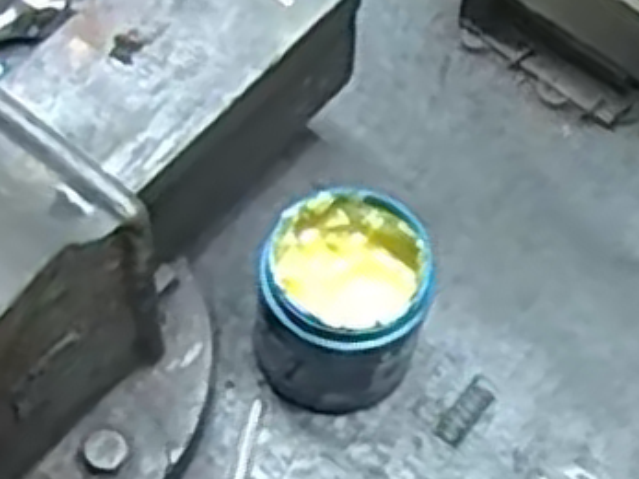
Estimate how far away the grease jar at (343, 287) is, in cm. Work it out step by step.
Opposite edges: (343, 187), (343, 414)
Real size ≈ 12.6 cm
Apparent size = 414 - 187 = 227 px
Focal length ≈ 1280 px
Distance = focal length * real size / apparent size = 1280 * 12.6 / 227 = 71.0 cm
